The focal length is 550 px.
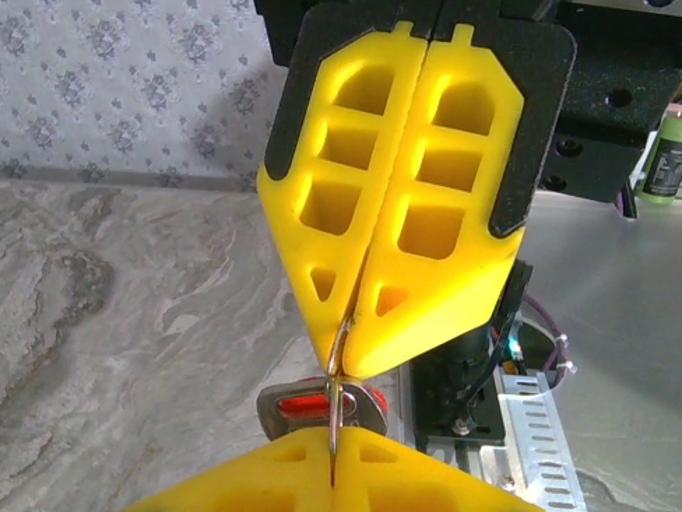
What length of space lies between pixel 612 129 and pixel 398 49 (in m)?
0.066

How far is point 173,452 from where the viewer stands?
408 mm

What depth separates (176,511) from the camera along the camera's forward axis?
2.56 inches

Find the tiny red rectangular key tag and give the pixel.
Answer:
(305, 404)

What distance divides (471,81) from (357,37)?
2.5cm

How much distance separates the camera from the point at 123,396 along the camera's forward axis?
0.444 metres

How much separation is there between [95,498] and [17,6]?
0.585 meters

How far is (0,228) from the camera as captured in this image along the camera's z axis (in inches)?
24.20

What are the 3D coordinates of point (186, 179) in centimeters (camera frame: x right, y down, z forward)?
(-22.2, -10.9, 78.0)

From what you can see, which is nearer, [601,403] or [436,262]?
[436,262]

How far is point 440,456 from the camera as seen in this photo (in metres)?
0.419

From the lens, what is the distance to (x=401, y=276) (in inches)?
3.86

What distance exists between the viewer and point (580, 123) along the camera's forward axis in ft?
0.457

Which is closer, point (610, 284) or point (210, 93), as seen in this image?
point (610, 284)

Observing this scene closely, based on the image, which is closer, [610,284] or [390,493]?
[390,493]

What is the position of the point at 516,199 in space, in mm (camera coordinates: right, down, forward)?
(30, -10, 96)

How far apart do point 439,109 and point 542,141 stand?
0.020 meters

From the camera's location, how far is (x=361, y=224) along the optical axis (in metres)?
0.101
